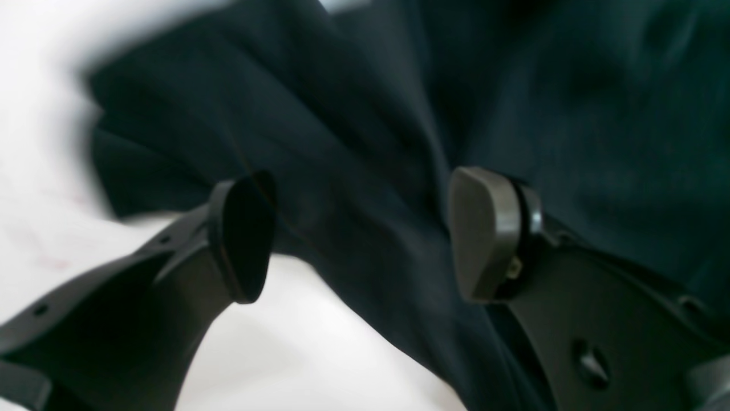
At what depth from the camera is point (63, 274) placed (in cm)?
27.3

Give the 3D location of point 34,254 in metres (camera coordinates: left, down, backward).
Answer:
(0.309, 0.042, -0.278)

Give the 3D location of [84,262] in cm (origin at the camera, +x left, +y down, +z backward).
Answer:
(24.7, 4.7, -26.3)

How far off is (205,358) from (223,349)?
0.078ft

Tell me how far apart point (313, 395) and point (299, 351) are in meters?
0.039

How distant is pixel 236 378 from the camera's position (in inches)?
10.51

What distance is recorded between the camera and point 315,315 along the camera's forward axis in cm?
23.6

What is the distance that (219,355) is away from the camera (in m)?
0.268

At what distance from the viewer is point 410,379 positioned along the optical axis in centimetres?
22.3

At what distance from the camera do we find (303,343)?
0.243 m

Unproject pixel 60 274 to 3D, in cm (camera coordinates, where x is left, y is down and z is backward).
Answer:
(27.9, 5.9, -27.3)

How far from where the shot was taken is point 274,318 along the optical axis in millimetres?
247

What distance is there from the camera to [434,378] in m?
0.217

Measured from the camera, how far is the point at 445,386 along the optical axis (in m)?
0.215
